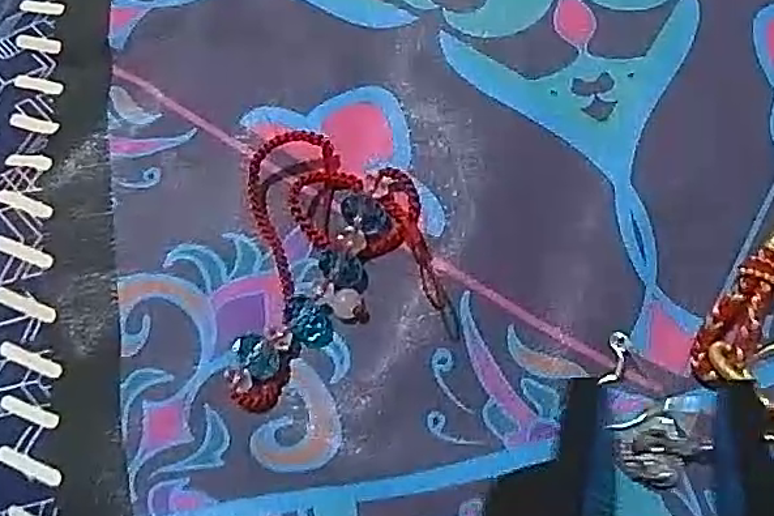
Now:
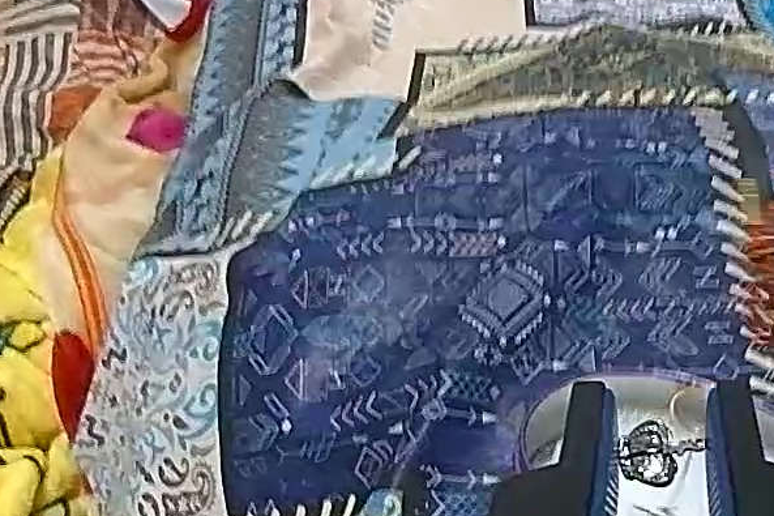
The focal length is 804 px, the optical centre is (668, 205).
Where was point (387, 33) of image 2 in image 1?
out of view
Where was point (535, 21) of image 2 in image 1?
out of view
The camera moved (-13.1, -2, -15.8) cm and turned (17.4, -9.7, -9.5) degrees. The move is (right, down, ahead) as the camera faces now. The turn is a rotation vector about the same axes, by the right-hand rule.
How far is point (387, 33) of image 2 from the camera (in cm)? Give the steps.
Same point in image 1: out of view, so can't triangulate
Depth: about 51.3 cm
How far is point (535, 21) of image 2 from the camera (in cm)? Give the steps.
Same point in image 1: out of view, so can't triangulate
Depth: about 55.6 cm
